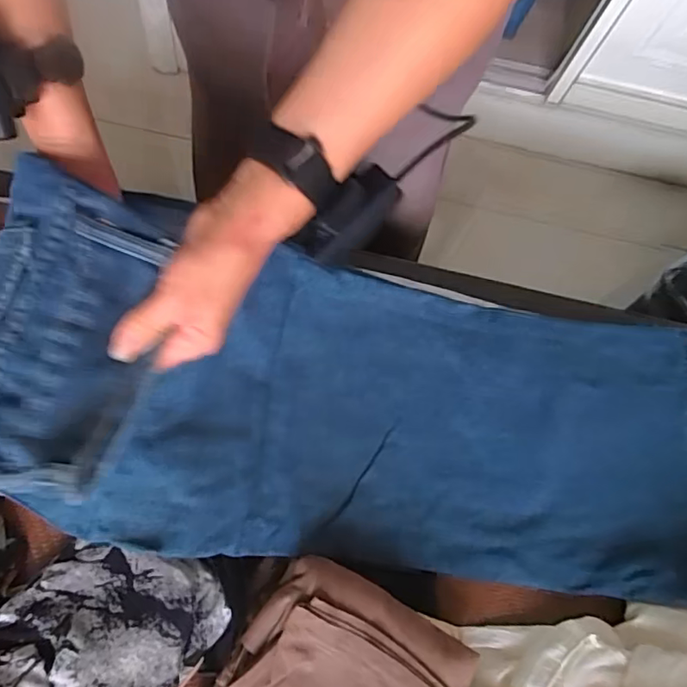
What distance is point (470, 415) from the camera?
0.61 meters

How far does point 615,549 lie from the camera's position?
1.872ft

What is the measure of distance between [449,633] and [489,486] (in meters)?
0.15

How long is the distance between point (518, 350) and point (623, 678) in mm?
338

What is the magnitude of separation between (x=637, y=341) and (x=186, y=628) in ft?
1.92

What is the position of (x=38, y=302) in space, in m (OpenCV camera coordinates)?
(-0.202, -0.026, 0.344)

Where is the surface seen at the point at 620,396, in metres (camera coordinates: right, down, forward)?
(0.307, 0.065, 0.648)

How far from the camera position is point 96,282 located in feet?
1.15

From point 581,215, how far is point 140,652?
1.16m

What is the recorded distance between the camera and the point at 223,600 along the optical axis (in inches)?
18.94

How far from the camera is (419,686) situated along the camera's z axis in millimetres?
469

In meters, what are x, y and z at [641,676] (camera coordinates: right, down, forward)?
(0.269, 0.306, 0.501)

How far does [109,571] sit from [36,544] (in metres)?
0.09

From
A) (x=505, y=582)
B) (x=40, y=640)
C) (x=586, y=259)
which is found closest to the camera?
(x=40, y=640)

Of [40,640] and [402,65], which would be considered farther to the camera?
[40,640]

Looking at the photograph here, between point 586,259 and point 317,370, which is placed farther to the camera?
point 586,259

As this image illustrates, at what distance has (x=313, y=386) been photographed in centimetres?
57.0

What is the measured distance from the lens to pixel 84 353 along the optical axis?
33.3cm

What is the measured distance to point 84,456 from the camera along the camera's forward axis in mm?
299

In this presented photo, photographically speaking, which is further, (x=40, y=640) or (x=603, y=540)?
(x=603, y=540)

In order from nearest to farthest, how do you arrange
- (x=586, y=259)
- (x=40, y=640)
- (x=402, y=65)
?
(x=402, y=65)
(x=40, y=640)
(x=586, y=259)

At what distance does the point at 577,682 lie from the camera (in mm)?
509

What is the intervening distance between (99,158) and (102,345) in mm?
150
